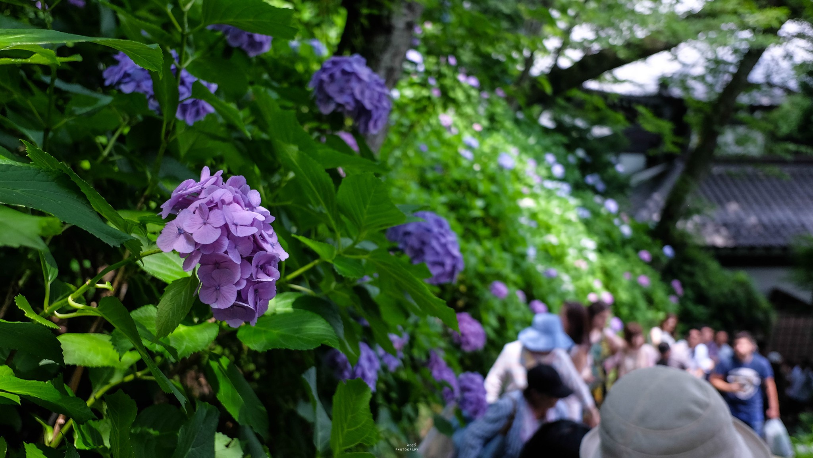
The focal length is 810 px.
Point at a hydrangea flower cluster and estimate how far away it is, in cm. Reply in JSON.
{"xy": [225, 244], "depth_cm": 76.5}
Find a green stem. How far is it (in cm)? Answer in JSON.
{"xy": [93, 282], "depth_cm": 80.0}
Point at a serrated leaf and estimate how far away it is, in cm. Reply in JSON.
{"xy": [133, 335], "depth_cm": 76.1}
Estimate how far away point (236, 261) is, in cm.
76.9
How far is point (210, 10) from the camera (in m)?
0.98
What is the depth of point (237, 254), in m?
0.77
